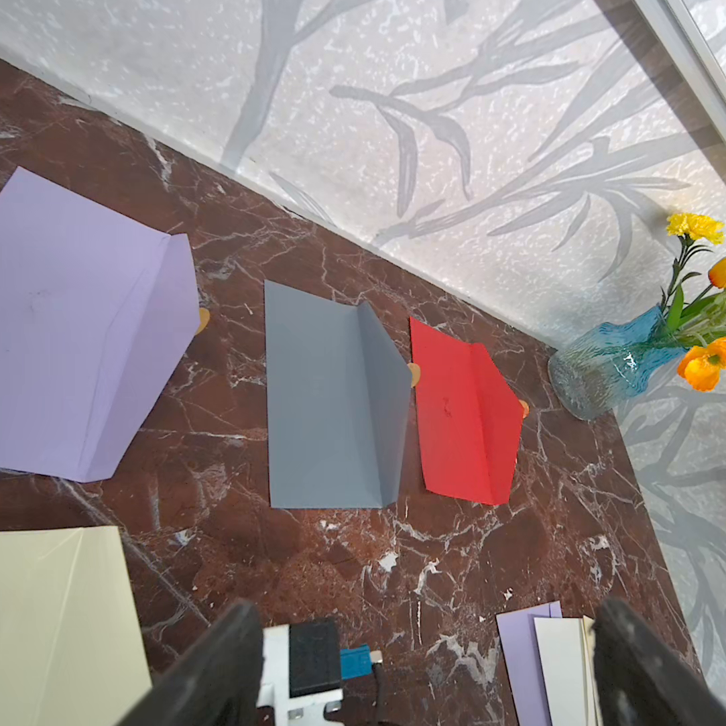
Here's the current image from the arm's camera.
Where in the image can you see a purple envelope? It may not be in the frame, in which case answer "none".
<17, 357>
